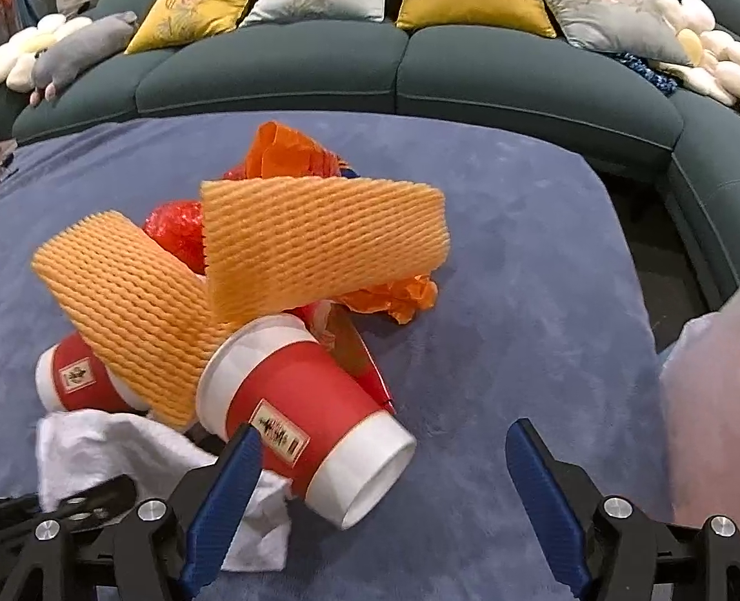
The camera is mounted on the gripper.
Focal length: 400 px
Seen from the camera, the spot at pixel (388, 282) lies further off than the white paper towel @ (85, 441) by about seven centimetres.
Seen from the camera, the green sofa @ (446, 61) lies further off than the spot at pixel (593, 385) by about fifty-four centimetres.
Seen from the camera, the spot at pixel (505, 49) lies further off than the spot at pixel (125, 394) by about fifty-nine centimetres.
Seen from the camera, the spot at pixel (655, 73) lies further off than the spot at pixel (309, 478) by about sixty-four centimetres.
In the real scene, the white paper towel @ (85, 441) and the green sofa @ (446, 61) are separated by ninety-one centimetres, point to point.
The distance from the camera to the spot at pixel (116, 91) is eighty-six centimetres.
